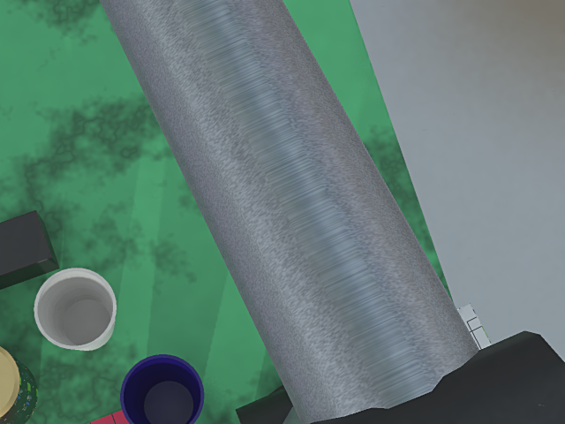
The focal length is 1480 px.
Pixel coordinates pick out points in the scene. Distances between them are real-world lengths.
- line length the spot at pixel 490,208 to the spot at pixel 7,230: 3 feet
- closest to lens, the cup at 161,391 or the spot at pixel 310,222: The spot at pixel 310,222
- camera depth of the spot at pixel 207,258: 5 feet
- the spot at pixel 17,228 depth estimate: 5 feet
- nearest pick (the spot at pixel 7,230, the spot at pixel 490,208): The spot at pixel 7,230
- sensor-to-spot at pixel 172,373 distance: 4 feet
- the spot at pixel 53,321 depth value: 5 feet
